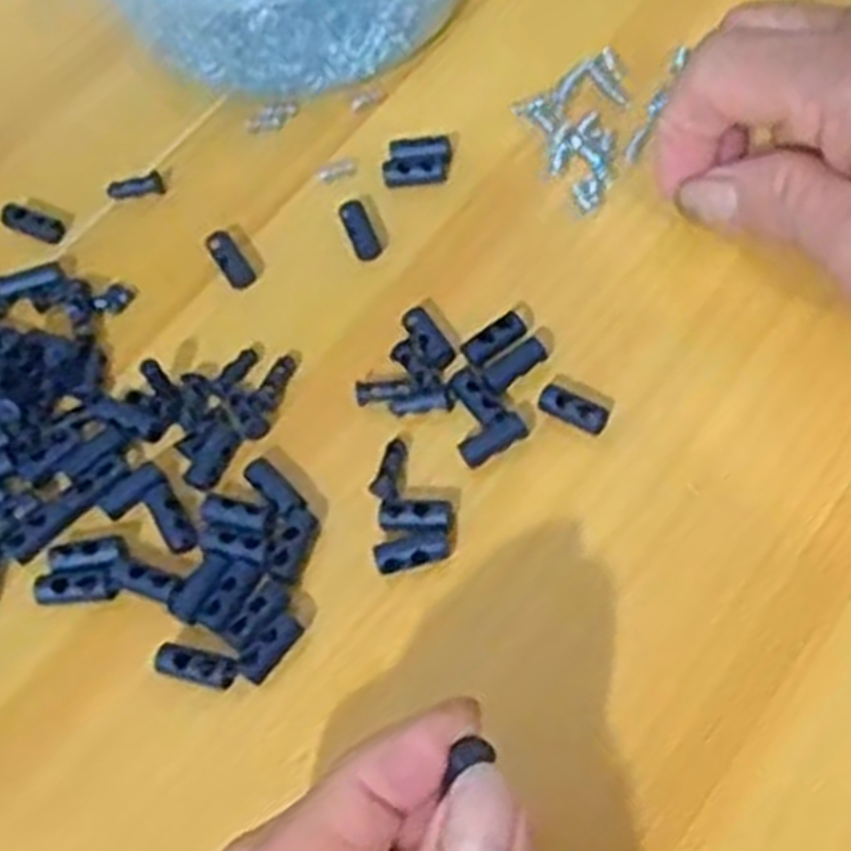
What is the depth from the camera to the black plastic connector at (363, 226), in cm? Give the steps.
Edges: (349, 200), (373, 261)
Real span across the line of sight ≈ 1.9 cm
Span in the image = √((373 − 349)² + (261 − 200)²) = 66 px
Focal length ≈ 1180 px
Distance = focal length × real span ÷ span in the image = 1180 × 1.9 ÷ 66 = 34.0 cm
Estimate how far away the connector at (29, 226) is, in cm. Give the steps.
Edges: (1, 211), (65, 235)
Real span across the line of sight ≈ 2.1 cm
Span in the image = √((65 − 1)² + (235 − 211)²) = 68 px
Distance = focal length × real span ÷ span in the image = 1180 × 2.1 ÷ 68 = 36.4 cm
